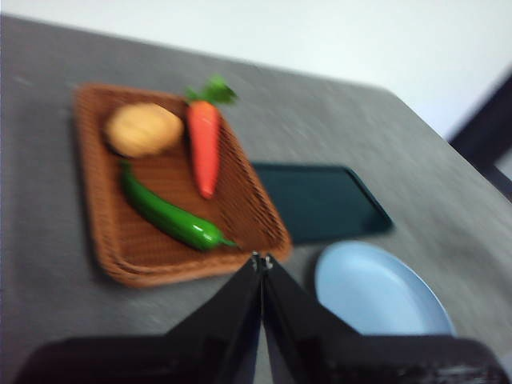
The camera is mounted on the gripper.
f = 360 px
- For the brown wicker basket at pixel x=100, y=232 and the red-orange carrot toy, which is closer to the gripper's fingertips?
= brown wicker basket
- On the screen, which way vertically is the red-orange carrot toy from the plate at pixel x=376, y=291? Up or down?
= up
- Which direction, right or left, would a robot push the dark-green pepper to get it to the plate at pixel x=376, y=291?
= right
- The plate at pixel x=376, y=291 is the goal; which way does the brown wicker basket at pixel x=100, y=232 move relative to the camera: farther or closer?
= farther
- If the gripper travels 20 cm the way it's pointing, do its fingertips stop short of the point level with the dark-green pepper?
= Yes
